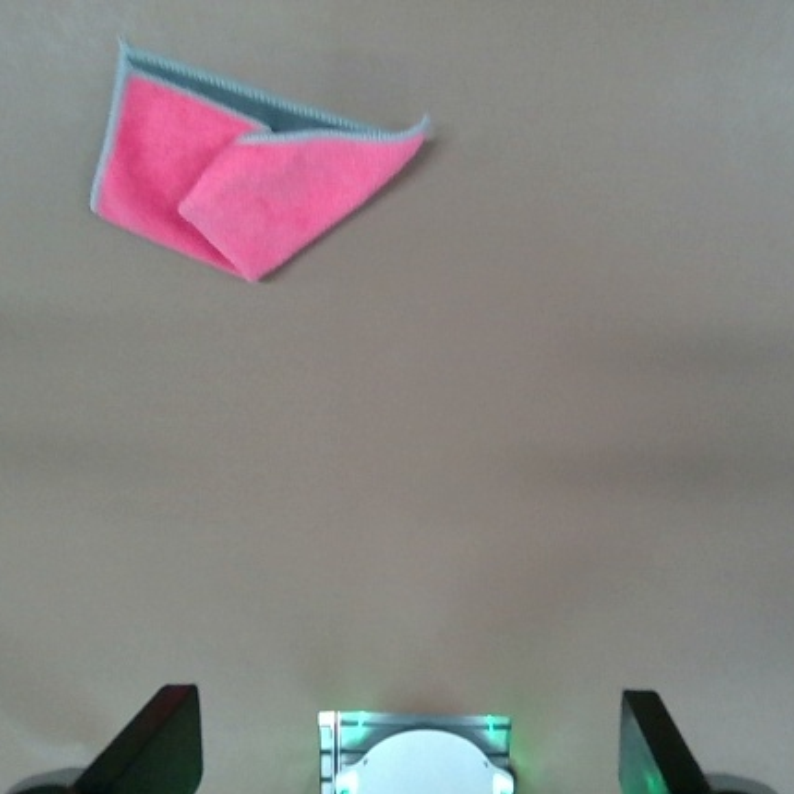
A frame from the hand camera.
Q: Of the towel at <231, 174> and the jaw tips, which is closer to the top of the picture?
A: the towel at <231, 174>
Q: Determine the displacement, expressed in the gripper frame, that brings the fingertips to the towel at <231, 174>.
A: left 140 mm, up 203 mm, forward 335 mm
